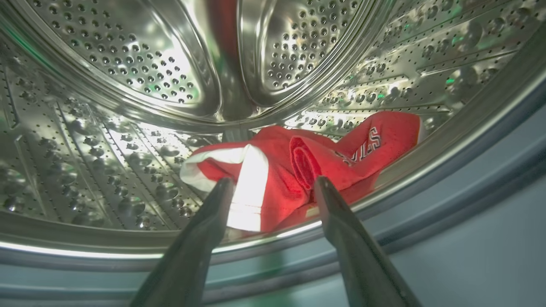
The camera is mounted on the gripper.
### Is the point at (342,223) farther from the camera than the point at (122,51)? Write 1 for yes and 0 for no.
0

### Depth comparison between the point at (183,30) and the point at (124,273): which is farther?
The point at (183,30).

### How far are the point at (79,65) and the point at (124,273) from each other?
326 mm.

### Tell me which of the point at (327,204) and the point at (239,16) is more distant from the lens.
The point at (239,16).

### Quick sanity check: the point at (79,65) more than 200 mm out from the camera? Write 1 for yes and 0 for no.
1

